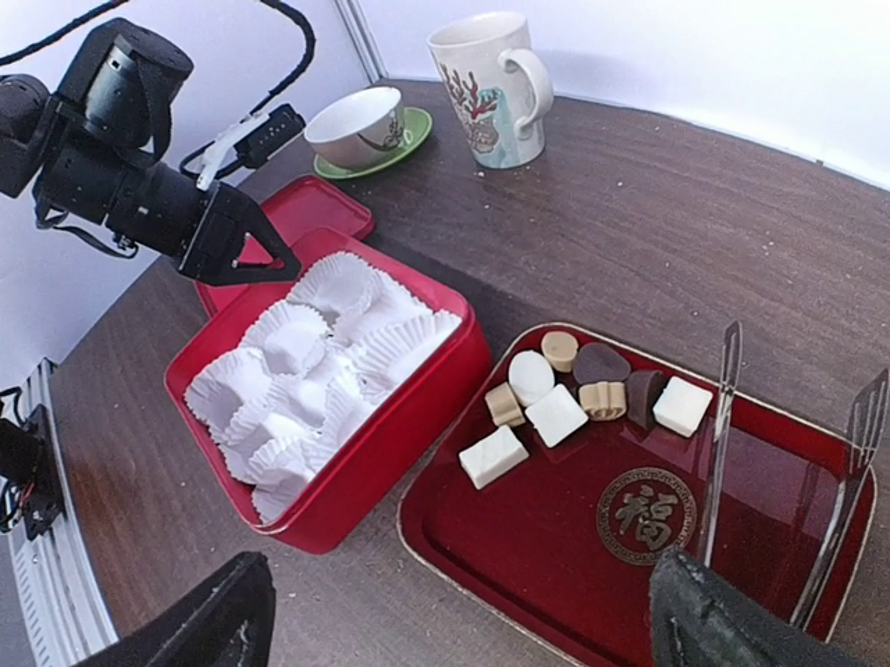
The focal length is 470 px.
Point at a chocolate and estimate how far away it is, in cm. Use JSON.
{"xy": [556, 416], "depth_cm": 25.9}
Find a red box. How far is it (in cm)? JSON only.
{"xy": [405, 430], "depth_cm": 26.6}
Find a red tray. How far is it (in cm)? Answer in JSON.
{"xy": [556, 584], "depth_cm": 21.9}
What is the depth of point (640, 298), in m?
0.314
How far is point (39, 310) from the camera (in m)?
0.500
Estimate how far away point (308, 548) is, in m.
0.252
